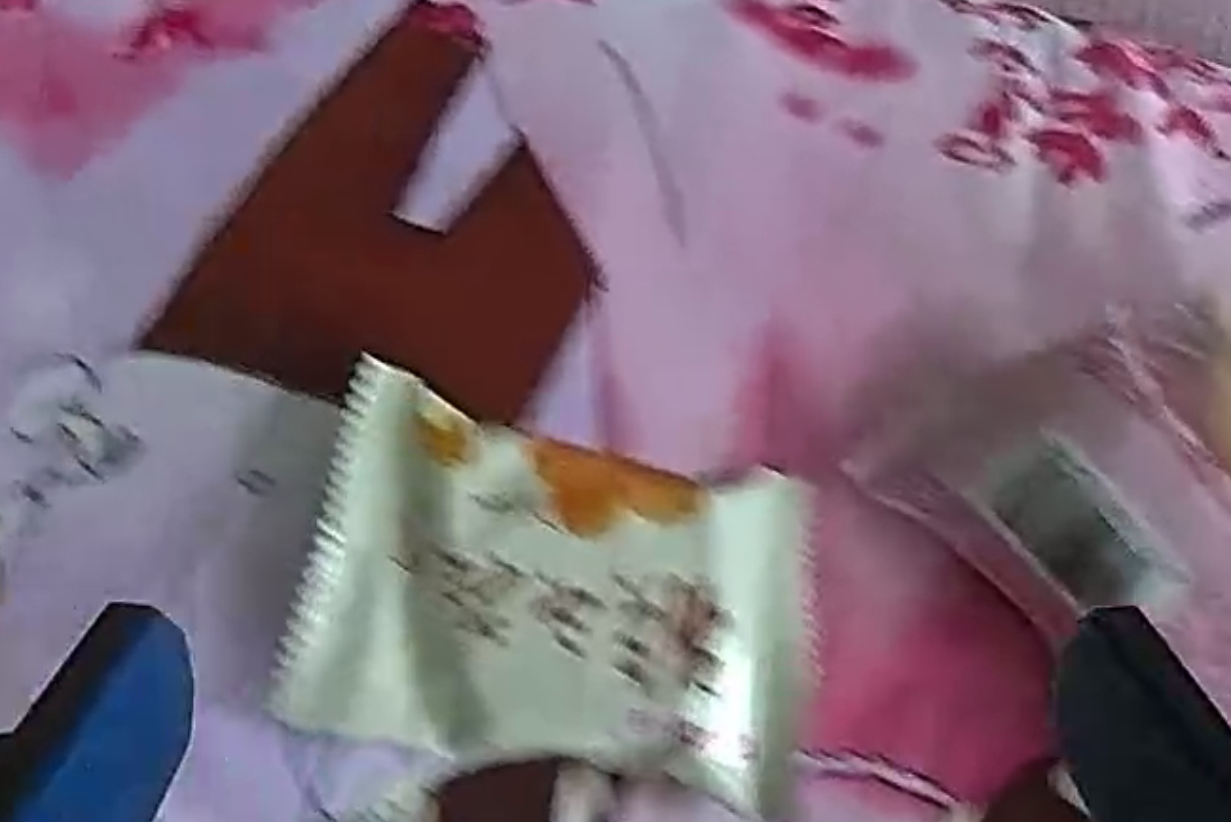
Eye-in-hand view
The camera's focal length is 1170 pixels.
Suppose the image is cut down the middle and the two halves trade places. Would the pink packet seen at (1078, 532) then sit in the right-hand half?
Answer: no
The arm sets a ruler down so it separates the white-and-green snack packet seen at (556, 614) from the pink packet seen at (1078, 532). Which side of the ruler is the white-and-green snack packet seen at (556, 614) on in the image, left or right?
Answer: left
